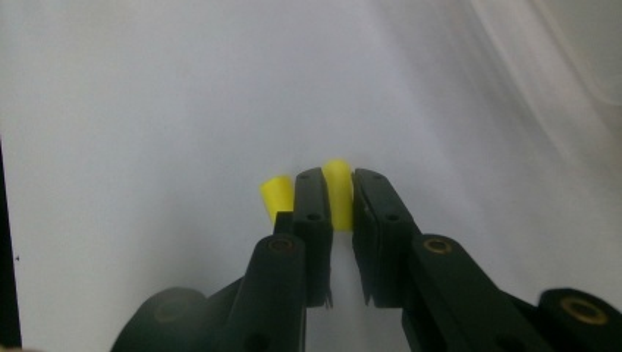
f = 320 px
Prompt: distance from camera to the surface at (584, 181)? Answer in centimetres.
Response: 11.3 centimetres.

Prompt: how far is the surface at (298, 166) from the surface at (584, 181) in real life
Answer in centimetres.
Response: 10.4 centimetres.

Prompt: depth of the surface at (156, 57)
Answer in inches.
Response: 6.0 inches.

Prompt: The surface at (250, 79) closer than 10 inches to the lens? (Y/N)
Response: Y.

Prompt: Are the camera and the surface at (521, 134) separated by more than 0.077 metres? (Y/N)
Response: Y.

